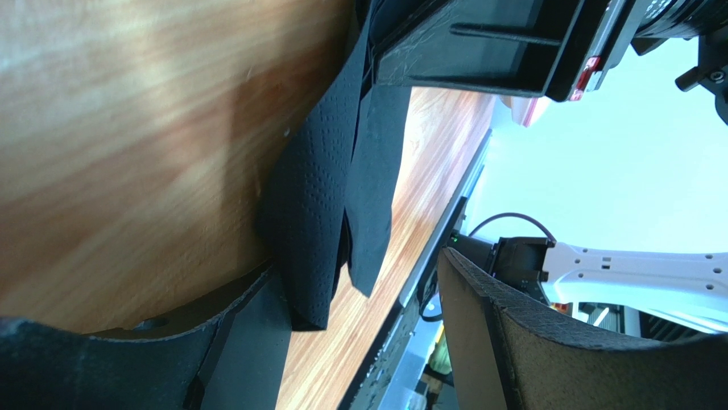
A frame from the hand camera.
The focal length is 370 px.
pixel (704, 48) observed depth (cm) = 20.4
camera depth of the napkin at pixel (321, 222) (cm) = 12.2
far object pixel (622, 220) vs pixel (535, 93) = pixel (622, 220)
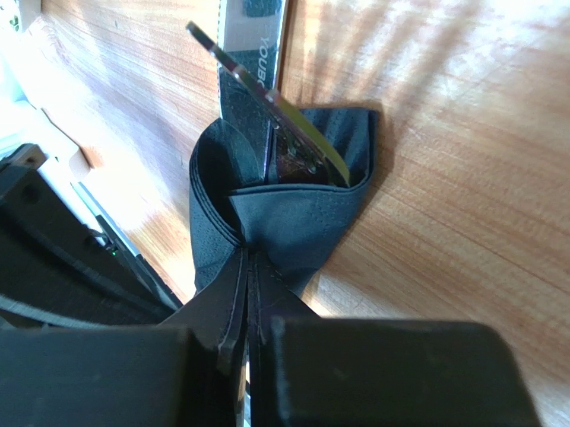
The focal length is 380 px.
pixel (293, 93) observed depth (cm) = 9.1
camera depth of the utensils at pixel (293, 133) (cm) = 9.1
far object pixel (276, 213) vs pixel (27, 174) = pixel (27, 174)
